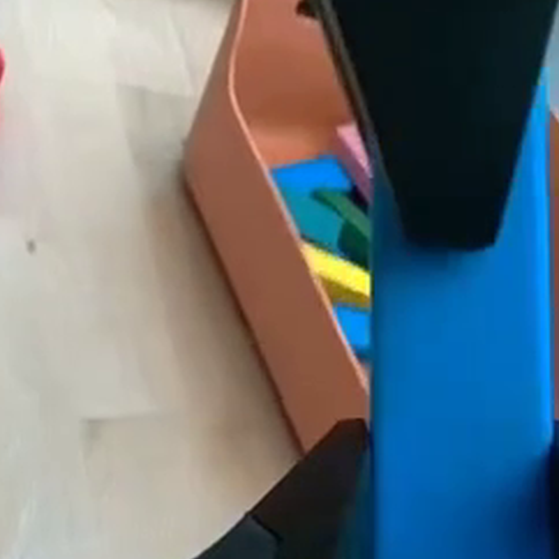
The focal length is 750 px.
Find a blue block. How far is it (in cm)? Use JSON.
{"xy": [463, 319], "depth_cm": 10.2}
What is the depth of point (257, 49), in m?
0.39
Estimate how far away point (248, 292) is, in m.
0.36
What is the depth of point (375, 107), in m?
0.09
